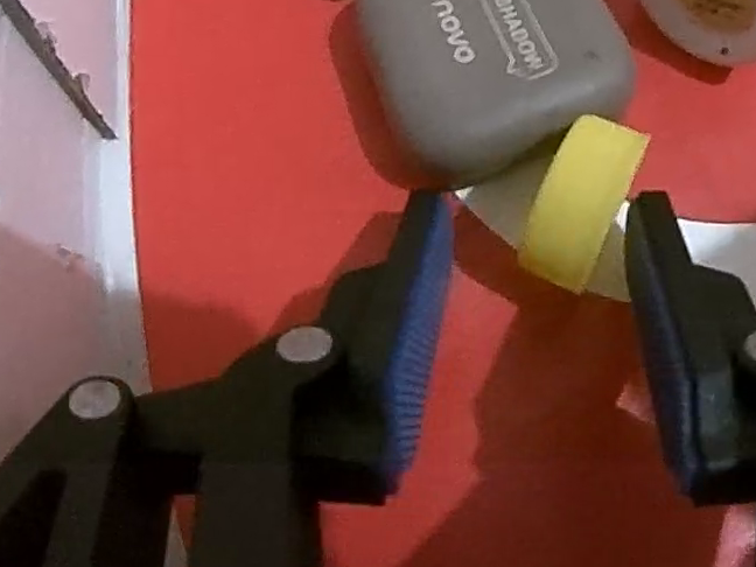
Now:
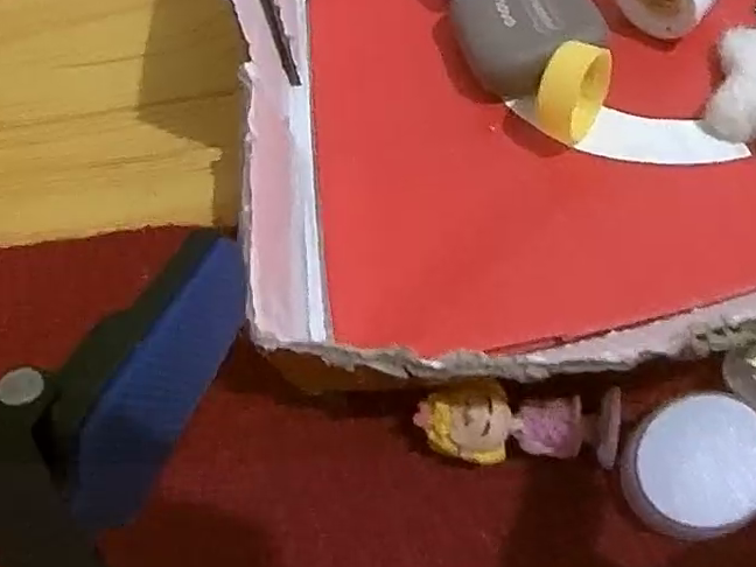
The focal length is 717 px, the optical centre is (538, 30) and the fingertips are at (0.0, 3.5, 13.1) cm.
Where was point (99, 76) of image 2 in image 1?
out of view
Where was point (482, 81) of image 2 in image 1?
[414, 148]
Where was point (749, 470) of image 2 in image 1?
out of view
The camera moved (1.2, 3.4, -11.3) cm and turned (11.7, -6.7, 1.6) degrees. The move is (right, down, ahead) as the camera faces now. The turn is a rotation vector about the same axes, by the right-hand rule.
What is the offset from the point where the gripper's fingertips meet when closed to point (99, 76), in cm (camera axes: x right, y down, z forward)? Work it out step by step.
Match in image 1: out of view, so can't triangulate
Depth by eye ≈ 25.5 cm
Right of the camera ≈ -18.1 cm
Down from the camera ≈ 1.9 cm
Offset = (right, down, depth) - fingertips = (-18.1, 1.9, 25.5) - (0.0, 3.5, 13.1) = (-18.1, -1.6, 12.4) cm
If I closed now, would that point be between the fingertips? no
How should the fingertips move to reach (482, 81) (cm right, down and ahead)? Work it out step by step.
Match in image 1: (414, 148)
Lens distortion: small
With the camera's turn undone = (414, 148) rotated by (-11.7, 6.7, -1.6) degrees = (500, 306)
Shift in y = 306 - 81 = 225 px
Pixels from centre = 306 - 30 = 276 px
Depth = (focal length * move down - pixels from centre * move ahead) / shift = (717 * 3.4 - 276 * (-11.3)) / 225 = (2437.8 - (-3118.8)) / 225 = 5556.6 / 225 = 24.7 cm
Right of the camera = (x - centre x) * depth / focal length = (482 - 538) * 24.7 / 717 = -1.9 cm
Down from the camera = (y - centre y) * depth / focal length = (81 - 30) * 24.7 / 717 = 1.8 cm
Offset = (right, down, depth) - fingertips = (-1.9, 1.8, 24.7) - (0.0, 3.5, 13.1) = (-1.9, -1.7, 11.6) cm
If I closed now, would that point be between the fingertips? no
